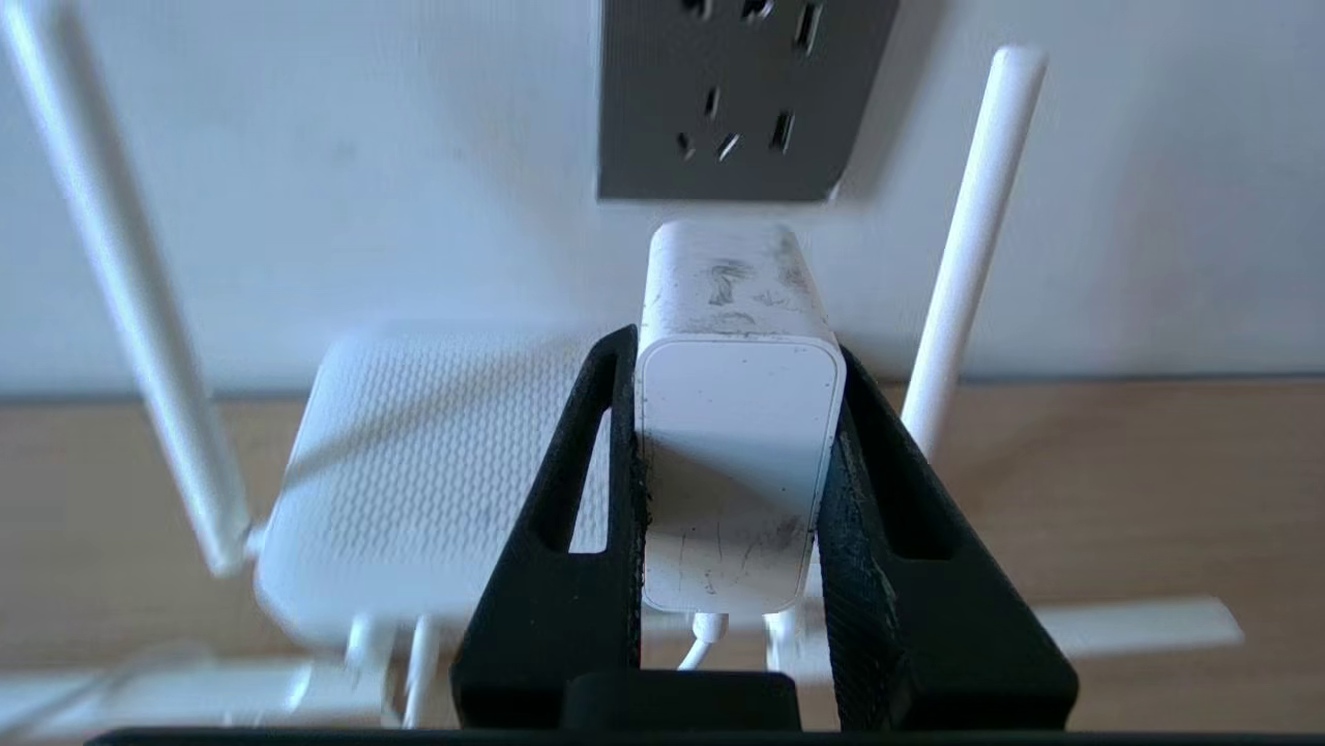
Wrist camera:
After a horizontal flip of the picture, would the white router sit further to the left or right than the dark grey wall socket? right
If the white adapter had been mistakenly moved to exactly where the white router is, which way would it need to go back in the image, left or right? right
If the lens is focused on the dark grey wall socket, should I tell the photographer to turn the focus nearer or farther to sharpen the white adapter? nearer
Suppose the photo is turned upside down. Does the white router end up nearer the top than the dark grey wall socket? yes
